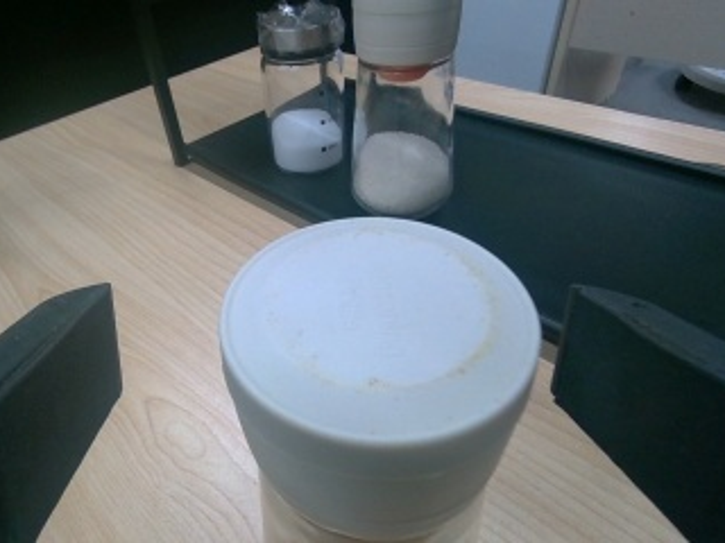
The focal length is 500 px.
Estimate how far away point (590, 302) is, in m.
0.083
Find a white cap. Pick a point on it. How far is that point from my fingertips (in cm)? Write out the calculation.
Where the fingertips would meet: at (330, 300), depth ≈ 11.2 cm
White cap: at (381, 322), depth ≈ 10.2 cm
Ahead = object depth - fingertip depth = 10.2 - 11.2 = -1.0 cm
Right of the fingertips ≈ 1.0 cm
Down from the fingertips ≈ 0.4 cm
Total distance = √(ahead² + right² + down²) = √((-1.0)² + 1.0² + 0.4²) = 1.5 cm
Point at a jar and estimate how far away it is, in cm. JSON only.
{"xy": [300, 28], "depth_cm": 34.8}
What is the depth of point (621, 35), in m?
1.411
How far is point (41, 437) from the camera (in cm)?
7.1
